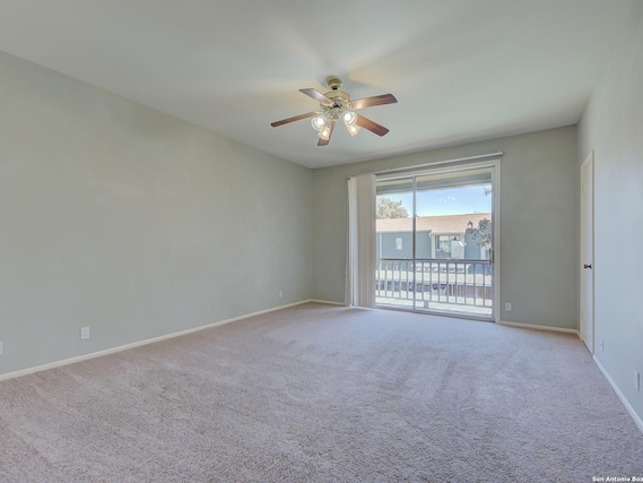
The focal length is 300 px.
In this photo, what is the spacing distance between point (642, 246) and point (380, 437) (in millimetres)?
1949

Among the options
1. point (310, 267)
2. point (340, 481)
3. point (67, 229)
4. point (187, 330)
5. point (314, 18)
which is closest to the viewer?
point (340, 481)

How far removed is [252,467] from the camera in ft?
5.10

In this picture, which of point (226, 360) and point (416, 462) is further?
point (226, 360)

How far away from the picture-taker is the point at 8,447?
1742 millimetres

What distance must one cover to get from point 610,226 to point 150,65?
407 cm

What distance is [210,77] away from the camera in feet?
9.38

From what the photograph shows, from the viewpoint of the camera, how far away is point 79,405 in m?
2.18

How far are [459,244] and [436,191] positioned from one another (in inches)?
37.1

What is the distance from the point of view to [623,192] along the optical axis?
2.10 meters

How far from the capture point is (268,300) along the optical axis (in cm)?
514

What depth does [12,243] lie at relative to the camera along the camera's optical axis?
8.64ft

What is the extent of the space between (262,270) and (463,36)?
13.1 feet

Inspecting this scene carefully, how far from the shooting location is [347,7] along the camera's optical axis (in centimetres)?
199

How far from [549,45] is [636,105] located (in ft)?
2.68

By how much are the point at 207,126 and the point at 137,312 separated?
2.45m

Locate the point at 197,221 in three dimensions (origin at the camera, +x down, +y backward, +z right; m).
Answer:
(-0.27, -4.07, -1.63)

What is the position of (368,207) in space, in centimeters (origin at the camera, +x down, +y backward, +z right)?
(-60, -537, 85)

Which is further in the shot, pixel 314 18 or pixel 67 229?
pixel 67 229

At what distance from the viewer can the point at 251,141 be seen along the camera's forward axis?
4620mm

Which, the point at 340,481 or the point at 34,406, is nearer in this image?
the point at 340,481

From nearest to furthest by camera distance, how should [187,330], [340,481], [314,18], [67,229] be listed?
[340,481] → [314,18] → [67,229] → [187,330]

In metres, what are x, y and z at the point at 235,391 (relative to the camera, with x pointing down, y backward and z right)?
(1.16, -2.37, -0.66)
